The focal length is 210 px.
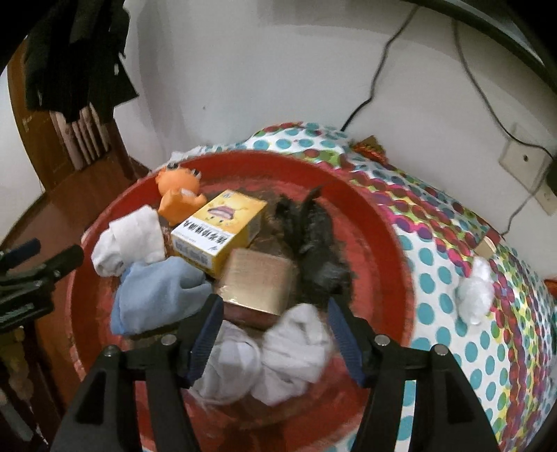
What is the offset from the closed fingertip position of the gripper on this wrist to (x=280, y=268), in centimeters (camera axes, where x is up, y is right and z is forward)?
(1.7, 0.3, 1.7)

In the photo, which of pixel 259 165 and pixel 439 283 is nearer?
pixel 439 283

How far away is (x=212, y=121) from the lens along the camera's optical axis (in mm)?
564

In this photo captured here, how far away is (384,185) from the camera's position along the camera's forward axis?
0.950ft

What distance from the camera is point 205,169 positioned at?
26.9 cm

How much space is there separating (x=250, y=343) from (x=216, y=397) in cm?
4.3

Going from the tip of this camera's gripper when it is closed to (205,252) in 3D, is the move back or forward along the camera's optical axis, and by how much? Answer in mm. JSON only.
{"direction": "forward", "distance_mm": 26}

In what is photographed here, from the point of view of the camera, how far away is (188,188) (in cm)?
22.1

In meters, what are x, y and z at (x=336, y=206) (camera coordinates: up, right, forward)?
(0.041, 0.074, 0.246)

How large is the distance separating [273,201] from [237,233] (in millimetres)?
96

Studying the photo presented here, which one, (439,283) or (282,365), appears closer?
(282,365)

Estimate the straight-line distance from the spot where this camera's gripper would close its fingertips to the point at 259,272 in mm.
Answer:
23

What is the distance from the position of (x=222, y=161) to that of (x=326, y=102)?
242mm

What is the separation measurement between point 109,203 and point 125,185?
7.74 inches

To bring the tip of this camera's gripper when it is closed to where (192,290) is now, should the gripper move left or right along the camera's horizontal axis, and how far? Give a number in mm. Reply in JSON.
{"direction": "left", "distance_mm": 60}

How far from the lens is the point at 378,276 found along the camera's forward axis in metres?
0.189

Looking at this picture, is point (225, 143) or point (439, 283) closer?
point (439, 283)

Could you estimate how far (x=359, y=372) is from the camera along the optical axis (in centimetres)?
6.5

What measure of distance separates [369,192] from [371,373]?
0.263m

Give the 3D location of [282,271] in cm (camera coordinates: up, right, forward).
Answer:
(-2.2, 0.5, 14.5)

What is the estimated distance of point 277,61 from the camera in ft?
1.070

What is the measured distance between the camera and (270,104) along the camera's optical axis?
1.366 feet

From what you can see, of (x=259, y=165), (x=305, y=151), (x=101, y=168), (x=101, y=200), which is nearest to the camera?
(x=259, y=165)

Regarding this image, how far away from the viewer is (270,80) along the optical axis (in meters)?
0.370

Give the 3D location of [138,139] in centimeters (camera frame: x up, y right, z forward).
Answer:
(65.4, -88.7, 106.8)

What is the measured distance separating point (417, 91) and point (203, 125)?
0.619 meters

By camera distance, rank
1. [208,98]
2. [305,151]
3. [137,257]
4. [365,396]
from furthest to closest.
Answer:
1. [208,98]
2. [305,151]
3. [137,257]
4. [365,396]
